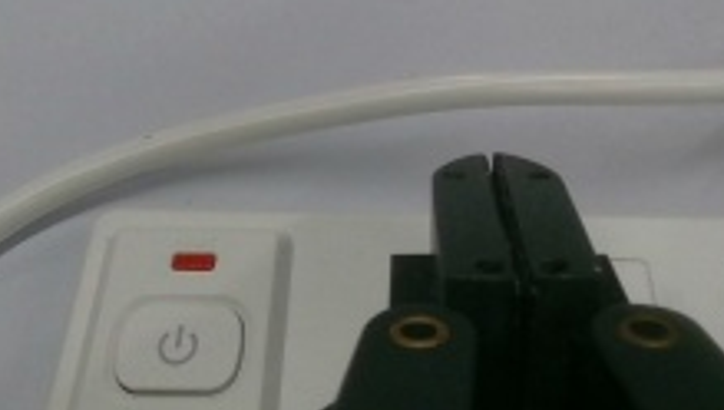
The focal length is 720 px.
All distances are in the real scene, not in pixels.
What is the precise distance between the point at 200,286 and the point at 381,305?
0.028 metres

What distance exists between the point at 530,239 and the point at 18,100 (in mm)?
131

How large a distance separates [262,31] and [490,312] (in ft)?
0.390

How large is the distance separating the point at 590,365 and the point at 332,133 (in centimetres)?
10.1

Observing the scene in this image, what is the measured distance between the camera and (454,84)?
0.136 meters

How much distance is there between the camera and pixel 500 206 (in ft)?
0.299

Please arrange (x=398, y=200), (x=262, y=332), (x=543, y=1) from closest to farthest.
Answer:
1. (x=262, y=332)
2. (x=398, y=200)
3. (x=543, y=1)

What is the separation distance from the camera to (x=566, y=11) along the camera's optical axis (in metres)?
0.178

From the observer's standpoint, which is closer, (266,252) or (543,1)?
(266,252)

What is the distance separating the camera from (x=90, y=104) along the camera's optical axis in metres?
0.165

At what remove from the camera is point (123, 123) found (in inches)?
6.39

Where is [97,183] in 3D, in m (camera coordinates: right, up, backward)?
(-0.052, 0.004, -0.147)

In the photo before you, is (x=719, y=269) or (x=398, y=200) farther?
(x=398, y=200)

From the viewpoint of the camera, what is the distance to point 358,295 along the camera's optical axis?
11.3 cm

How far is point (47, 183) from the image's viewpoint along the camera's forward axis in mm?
145

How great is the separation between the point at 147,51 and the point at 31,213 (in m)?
0.049

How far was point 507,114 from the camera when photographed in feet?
0.534

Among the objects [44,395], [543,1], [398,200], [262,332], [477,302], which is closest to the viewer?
[477,302]

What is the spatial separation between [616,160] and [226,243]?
0.089 m

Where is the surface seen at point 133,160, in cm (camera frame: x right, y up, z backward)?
(-4.5, 0.9, -14.6)

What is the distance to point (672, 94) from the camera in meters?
0.134

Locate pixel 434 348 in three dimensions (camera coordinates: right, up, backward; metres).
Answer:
(0.007, -0.014, -0.068)

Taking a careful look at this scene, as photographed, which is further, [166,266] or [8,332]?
[8,332]
